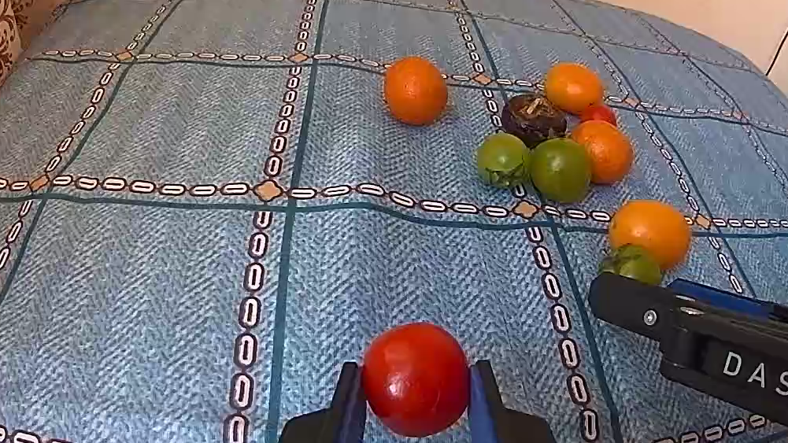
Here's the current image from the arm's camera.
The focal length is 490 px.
- If the items were listed from top to bottom as they appear in the image, would the small red tomato near <414, 367> come after the dark wrinkled fruit near <532, 118>?
= yes
- If a radar at the camera scanned the scene, which of the small red tomato near <414, 367> or the dark wrinkled fruit near <532, 118> would give the longer echo delay?
= the dark wrinkled fruit
- Scanning upward from the bottom edge of the image, which of the green tomato near <501, 157> or the small red tomato near <414, 367> do you hit last?
= the green tomato
- To centre the blue checked cloth near <143, 263> in a zoomed-in view, which direction should the view window pan, right or left?
= left
